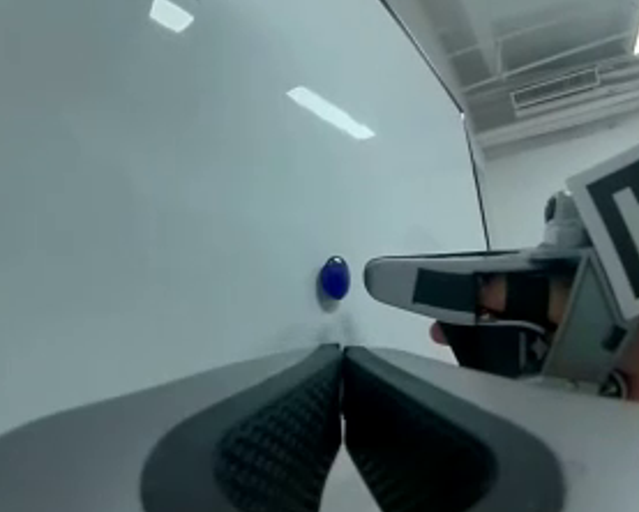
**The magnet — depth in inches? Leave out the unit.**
9.4

